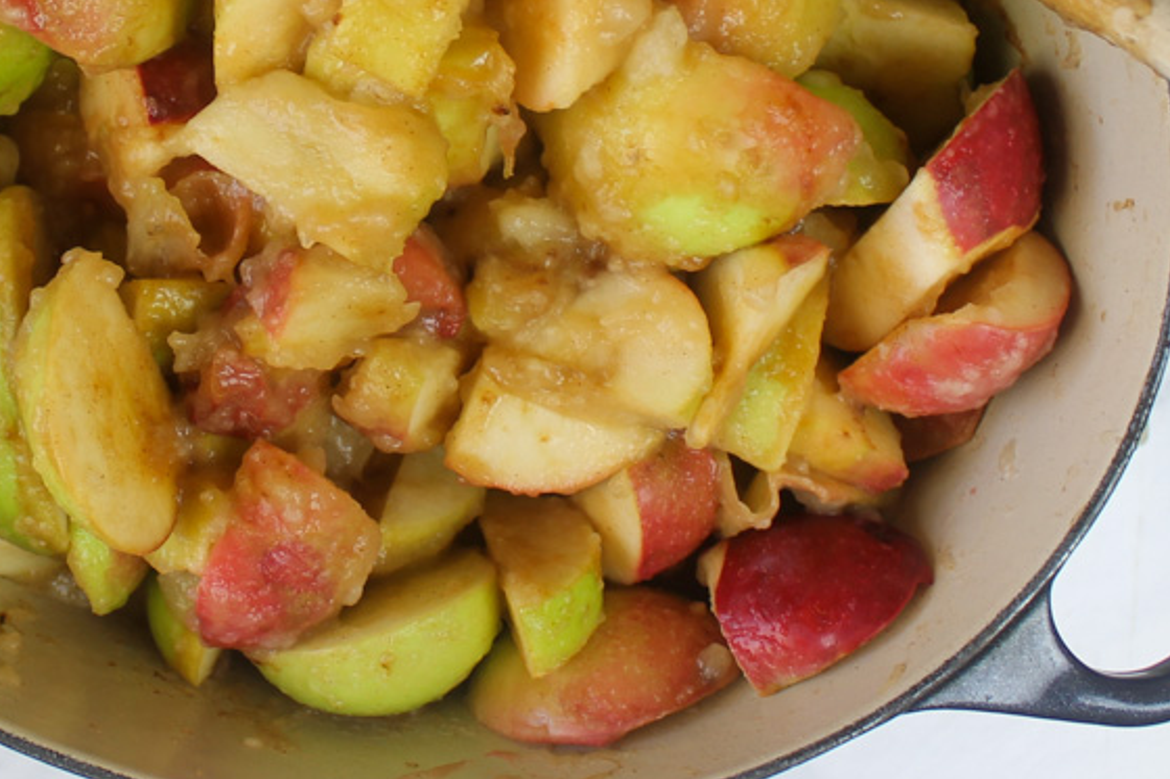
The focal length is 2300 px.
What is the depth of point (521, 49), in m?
0.40
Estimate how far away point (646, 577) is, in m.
0.45
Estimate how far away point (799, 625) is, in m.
0.43
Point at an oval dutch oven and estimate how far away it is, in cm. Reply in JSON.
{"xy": [47, 642], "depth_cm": 44.4}
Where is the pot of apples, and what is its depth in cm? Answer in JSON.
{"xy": [287, 86], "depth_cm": 39.5}
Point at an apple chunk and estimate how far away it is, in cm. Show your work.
Pixel: (692, 151)
Endpoints: (548, 155), (859, 145)
Apparent span = √((859 − 548)² + (155 − 145)²) = 311 px
Physical span ≈ 5.5 cm
Depth = focal length × physical span ÷ apparent span = 2300 × 5.5 ÷ 311 = 40.7 cm
